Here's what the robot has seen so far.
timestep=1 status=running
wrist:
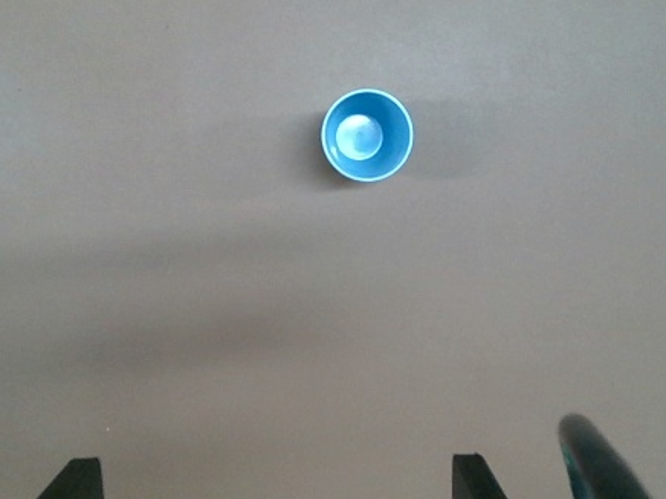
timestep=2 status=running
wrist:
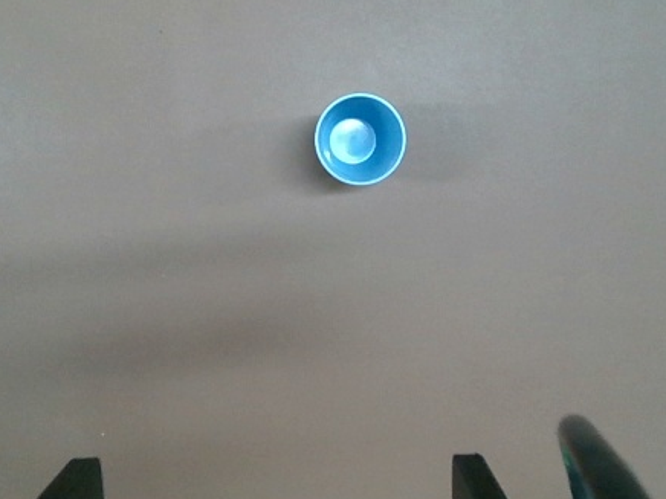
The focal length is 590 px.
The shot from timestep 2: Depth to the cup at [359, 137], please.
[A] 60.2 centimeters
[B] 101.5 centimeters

[A]

